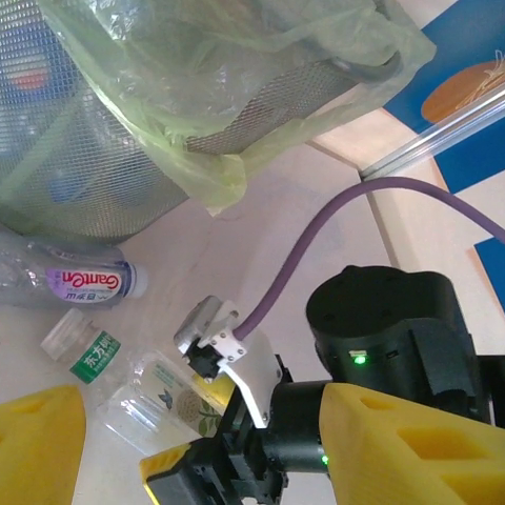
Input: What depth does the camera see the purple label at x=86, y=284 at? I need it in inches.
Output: About 12.7 in
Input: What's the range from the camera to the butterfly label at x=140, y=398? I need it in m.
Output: About 0.314 m
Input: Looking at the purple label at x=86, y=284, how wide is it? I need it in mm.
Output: About 25 mm
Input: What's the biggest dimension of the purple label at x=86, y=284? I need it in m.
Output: About 0.057 m
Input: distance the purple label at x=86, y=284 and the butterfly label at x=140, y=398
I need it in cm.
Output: About 9.6 cm
